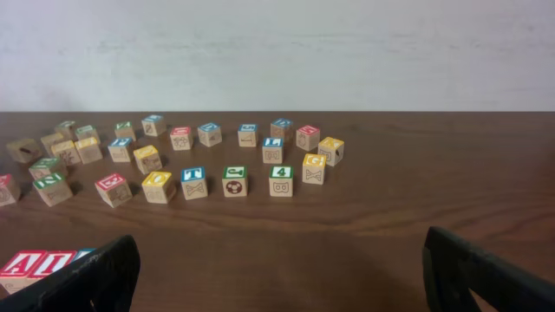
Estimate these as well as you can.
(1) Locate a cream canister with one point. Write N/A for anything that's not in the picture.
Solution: N/A
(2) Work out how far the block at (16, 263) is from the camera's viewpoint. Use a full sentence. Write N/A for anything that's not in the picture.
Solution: The picture puts the block at (16, 263) at a depth of 260 millimeters.
